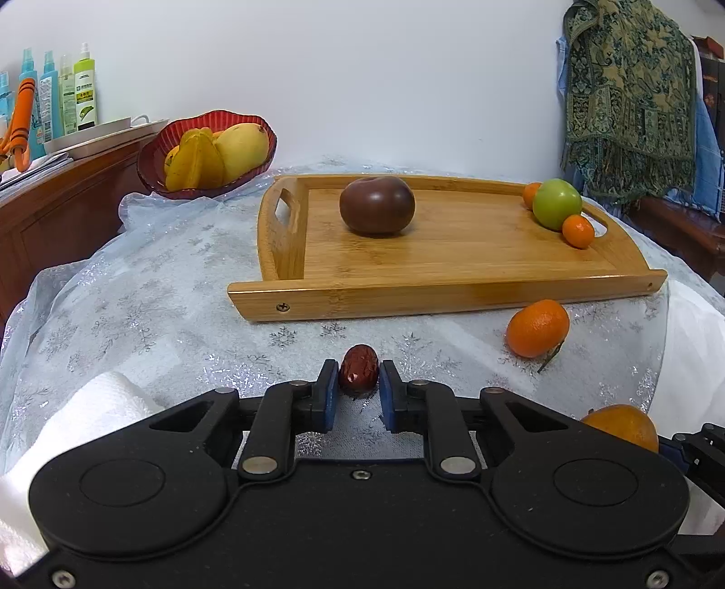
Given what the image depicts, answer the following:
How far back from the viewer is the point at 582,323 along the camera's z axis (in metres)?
0.213

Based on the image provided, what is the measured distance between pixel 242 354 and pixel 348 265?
0.339 ft

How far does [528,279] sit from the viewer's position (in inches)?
8.19

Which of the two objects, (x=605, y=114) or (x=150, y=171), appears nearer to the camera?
(x=150, y=171)

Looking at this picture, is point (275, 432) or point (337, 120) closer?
point (275, 432)

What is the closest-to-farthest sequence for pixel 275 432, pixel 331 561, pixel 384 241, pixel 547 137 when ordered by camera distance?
pixel 331 561, pixel 275 432, pixel 384 241, pixel 547 137

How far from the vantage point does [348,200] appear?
0.912 ft

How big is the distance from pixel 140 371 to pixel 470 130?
2.518 ft

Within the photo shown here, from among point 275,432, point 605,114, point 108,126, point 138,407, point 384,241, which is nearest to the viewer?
point 275,432

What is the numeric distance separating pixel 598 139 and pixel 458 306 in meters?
0.683

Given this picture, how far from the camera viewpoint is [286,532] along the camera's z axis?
0.043 metres

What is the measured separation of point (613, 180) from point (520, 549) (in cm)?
88.5

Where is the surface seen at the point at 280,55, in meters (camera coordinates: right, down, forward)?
(-0.164, -0.468, 0.562)

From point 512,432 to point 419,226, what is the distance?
265mm

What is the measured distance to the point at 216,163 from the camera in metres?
0.396

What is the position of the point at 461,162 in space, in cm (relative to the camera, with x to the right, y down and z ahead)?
(23.8, -28.7, 73.2)

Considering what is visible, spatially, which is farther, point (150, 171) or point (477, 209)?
point (150, 171)

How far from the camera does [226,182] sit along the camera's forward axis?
42.2 cm

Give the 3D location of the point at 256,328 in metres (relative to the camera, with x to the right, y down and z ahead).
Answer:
(-0.065, 0.027, 0.202)

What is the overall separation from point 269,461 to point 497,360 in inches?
6.45

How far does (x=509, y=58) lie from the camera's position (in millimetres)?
600

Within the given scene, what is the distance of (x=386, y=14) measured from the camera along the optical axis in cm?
53.5

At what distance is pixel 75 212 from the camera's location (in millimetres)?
303
